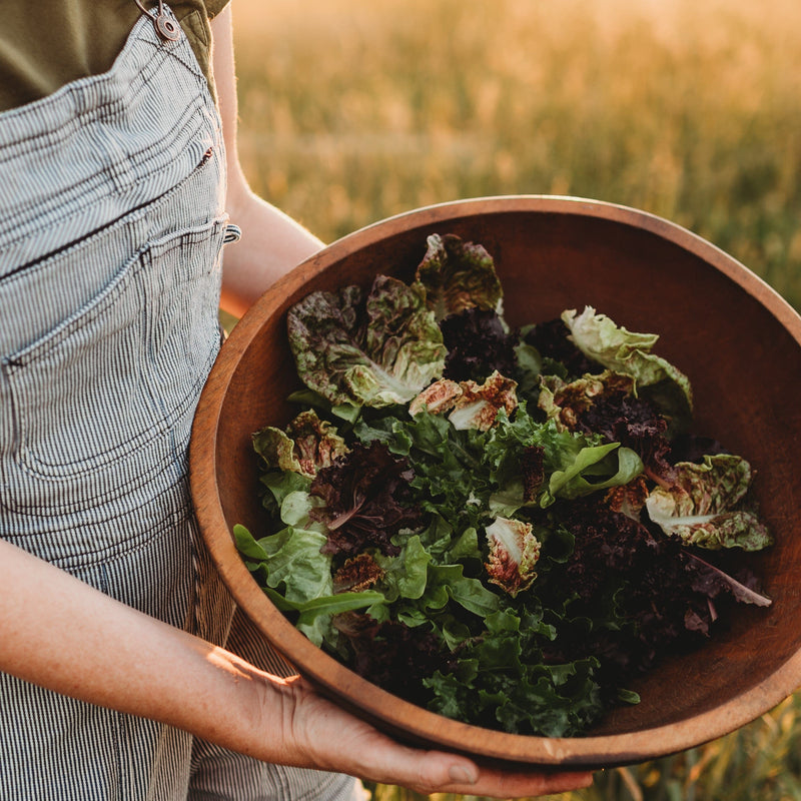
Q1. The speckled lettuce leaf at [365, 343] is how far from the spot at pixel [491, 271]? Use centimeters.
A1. The distance is about 8.0 cm.

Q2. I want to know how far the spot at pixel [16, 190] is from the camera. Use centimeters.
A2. The camera is 54.8 cm from the spot at pixel [16, 190].

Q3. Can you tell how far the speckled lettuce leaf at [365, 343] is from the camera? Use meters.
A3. 0.694 m from the camera.

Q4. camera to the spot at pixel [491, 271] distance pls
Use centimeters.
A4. 69.0 cm from the camera.

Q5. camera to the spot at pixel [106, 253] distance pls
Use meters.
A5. Around 0.572 m.

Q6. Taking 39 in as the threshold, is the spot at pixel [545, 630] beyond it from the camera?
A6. No.

